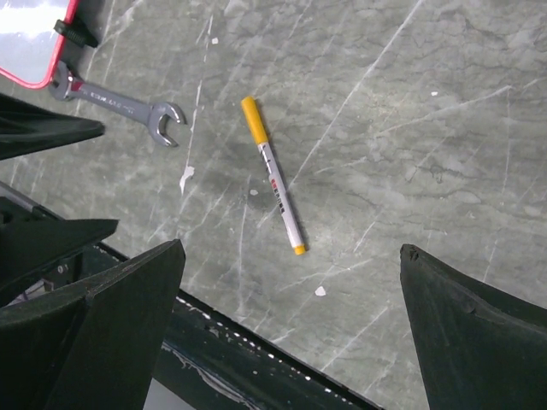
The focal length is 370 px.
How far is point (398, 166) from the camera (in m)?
0.276
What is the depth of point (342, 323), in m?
0.315
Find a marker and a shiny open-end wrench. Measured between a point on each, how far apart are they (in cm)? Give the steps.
Marker: at (252, 115), depth ~ 31.9 cm
Shiny open-end wrench: at (68, 87), depth ~ 43.4 cm
Gap in the image plane ~ 24.1 cm
Depth gap = 43.4 - 31.9 = 11.5 cm
Distance = sqrt(gap in the image plane**2 + depth gap**2) = sqrt(24.1**2 + 11.5**2) = 26.7 cm
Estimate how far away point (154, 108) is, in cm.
37.3
